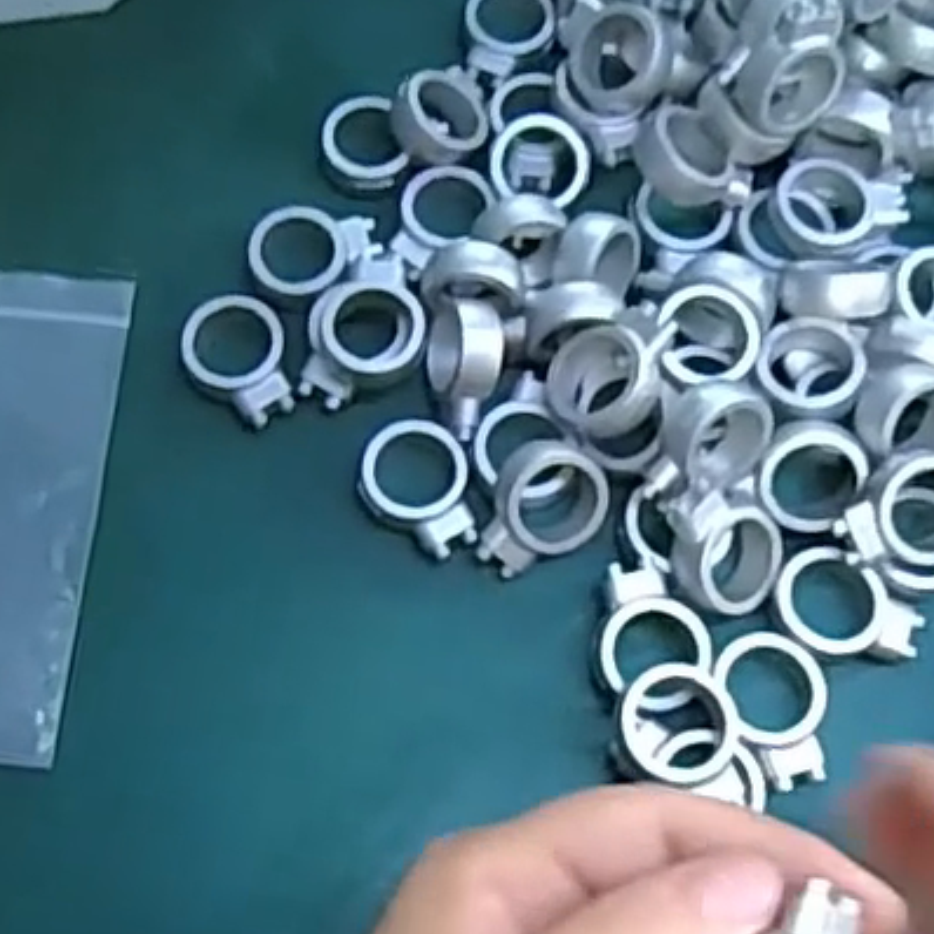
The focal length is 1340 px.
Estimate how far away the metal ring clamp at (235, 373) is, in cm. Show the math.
Edge pixels: (248, 294), (248, 428)
Physical span ≈ 3.4 cm
Span in the image = 428 - 294 = 134 px
Depth = focal length · physical span / span in the image = 1340 · 3.4 / 134 = 34.0 cm
